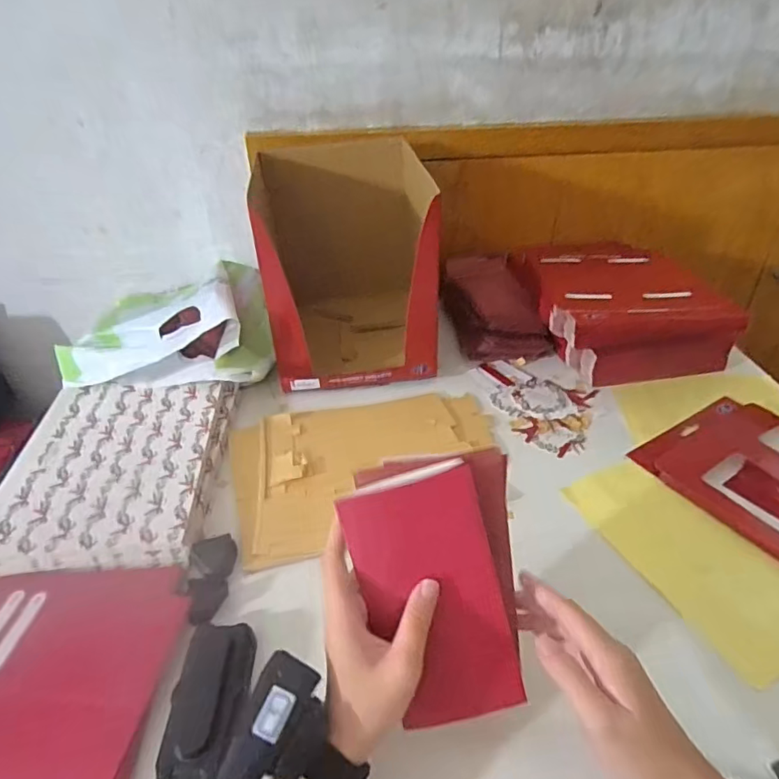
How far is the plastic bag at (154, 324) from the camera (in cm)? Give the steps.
Edge pixels: (54, 347), (272, 340)
True size: about 28.2 cm
Size in the image = sqrt((272 - 54)^2 + (347 - 340)^2) = 218 px
Focal length: about 530 px
Distance from the camera = focal length * true size / size in the image = 530 * 28.2 / 218 = 68.6 cm
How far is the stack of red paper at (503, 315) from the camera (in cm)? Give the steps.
Edge pixels: (443, 262), (553, 350)
True size: about 21.0 cm
Size in the image = sqrt((553 - 443)^2 + (350 - 262)^2) = 141 px
Distance from the camera = focal length * true size / size in the image = 530 * 21.0 / 141 = 78.9 cm
